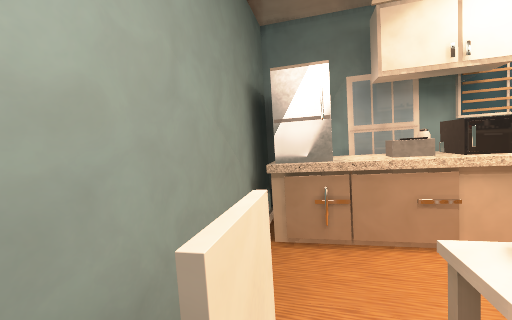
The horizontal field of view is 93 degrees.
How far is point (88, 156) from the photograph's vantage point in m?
0.862

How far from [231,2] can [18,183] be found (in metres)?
2.484

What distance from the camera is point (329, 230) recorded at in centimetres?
262.7

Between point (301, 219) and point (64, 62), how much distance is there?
2413mm

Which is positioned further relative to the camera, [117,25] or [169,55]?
[169,55]

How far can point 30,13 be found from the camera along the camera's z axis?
2.314ft

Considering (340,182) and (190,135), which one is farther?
(340,182)

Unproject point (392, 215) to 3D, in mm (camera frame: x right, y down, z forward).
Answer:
(1378, 560, 2459)

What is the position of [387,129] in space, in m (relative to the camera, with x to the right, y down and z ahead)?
(1.782, -0.413, 3.303)

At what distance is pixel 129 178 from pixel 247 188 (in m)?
1.745

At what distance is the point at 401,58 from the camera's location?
275.1 centimetres

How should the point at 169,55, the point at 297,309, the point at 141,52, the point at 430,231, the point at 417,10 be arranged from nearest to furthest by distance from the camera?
the point at 141,52 < the point at 169,55 < the point at 297,309 < the point at 430,231 < the point at 417,10

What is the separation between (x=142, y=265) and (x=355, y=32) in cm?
375.9

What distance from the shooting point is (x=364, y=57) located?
3.415 m

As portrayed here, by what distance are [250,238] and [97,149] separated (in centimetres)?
68.9

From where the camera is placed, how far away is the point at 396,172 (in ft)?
8.010

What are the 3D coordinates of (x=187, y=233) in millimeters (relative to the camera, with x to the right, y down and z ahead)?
(-413, 443, 1469)

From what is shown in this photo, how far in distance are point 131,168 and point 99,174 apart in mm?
160

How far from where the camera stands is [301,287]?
76.67 inches

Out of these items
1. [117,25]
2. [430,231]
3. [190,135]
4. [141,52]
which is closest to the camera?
[117,25]

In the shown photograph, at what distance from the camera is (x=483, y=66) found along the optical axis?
2.693m

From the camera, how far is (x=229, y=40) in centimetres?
235.6
